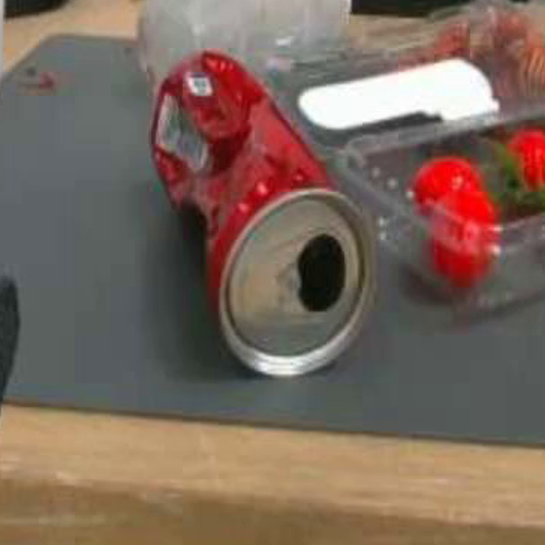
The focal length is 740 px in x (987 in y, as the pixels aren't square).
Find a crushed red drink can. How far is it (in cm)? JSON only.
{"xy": [286, 238], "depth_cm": 23.3}
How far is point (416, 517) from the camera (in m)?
0.203
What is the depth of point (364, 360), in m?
0.258
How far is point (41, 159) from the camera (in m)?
0.392
